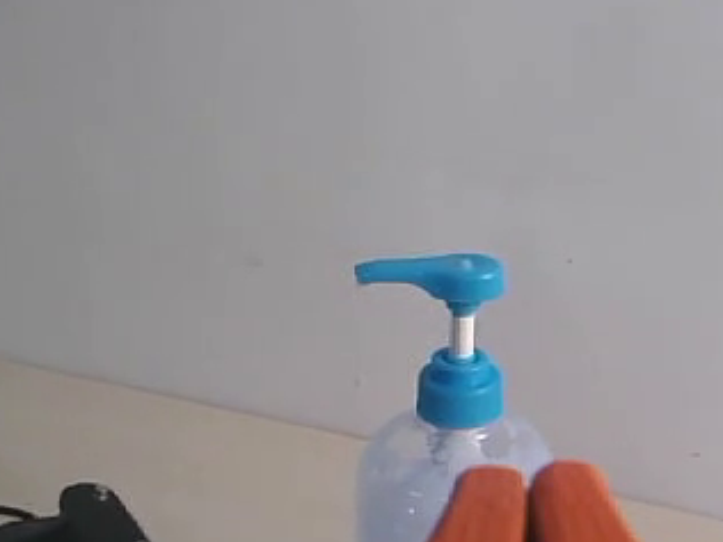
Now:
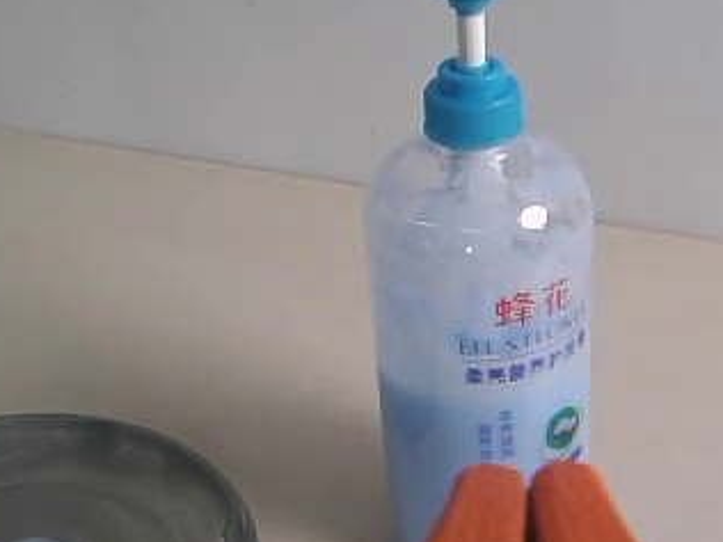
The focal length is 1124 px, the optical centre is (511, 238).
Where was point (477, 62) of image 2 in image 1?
[465, 354]
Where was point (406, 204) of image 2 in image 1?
[395, 474]
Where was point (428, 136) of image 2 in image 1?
[420, 414]
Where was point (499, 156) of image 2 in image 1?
[479, 436]
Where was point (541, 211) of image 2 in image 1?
hidden
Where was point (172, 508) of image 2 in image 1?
out of view
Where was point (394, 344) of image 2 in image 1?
out of view
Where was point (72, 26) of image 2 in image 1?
[87, 272]
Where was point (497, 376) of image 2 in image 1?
out of view
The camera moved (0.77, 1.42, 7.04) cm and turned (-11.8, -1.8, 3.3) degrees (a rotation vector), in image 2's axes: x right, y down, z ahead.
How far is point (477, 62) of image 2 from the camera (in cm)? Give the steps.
Same point in image 1: (465, 354)
Lens distortion: small
Without the rotation = (465, 354) rotated by (11.8, 1.8, -3.3) degrees = (501, 123)
Shift in y = 123 − 62 = 61 px
Pixels from centre = 123 − 238 = -115 px
Depth = (focal length × move down − pixels from centre × move ahead) ÷ shift = (1124 × 1.42 − (-115) × 7.04) ÷ 61 = (1596.08 − (-809.6)) ÷ 61 = 2405.68 ÷ 61 = 39.4 cm
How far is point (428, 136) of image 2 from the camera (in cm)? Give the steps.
Same point in image 1: (420, 414)
Lens distortion: small
Without the rotation = (420, 414) rotated by (11.8, 1.8, -3.3) degrees = (460, 185)
Shift in y = 185 − 136 = 49 px
Pixels from centre = 185 − 238 = -53 px
Depth = (focal length × move down − pixels from centre × move ahead) ÷ shift = (1124 × 1.42 − (-53) × 7.04) ÷ 49 = (1596.08 − (-373.12)) ÷ 49 = 1969.2 ÷ 49 = 40.2 cm
